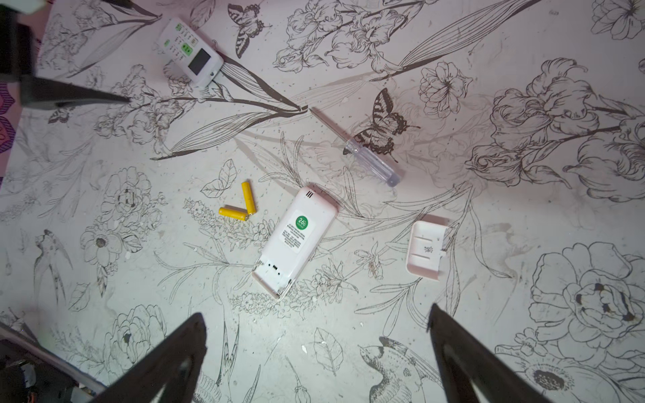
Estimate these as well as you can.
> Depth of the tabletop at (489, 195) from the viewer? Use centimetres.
Maybe 24.1 centimetres.
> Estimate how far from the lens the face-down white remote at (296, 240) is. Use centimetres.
The face-down white remote at (296, 240) sits about 27.2 centimetres away.
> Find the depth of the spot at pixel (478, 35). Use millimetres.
I'd say 263 millimetres.
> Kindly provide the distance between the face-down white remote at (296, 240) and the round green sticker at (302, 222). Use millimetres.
Close to 22 millimetres.
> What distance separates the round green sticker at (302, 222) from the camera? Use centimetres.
Maybe 27.3 centimetres.
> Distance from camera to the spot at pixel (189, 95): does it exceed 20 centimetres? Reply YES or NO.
YES
